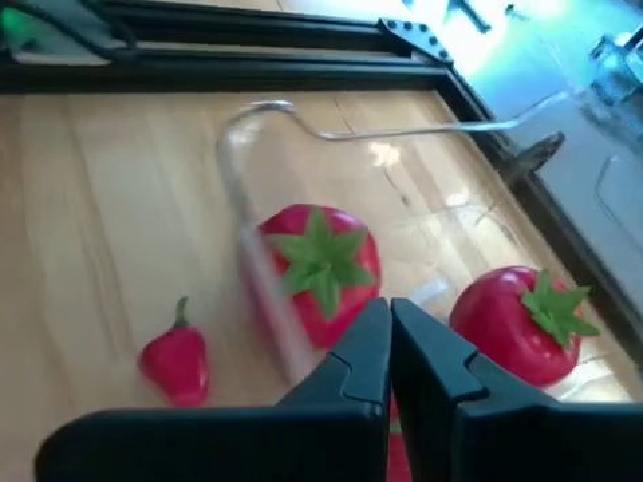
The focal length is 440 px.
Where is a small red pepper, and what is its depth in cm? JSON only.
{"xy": [173, 360], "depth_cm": 18.3}
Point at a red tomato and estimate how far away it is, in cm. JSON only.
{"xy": [356, 279], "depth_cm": 19.3}
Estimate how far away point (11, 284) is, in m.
0.20
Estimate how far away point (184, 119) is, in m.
0.29
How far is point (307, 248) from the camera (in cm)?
19.6
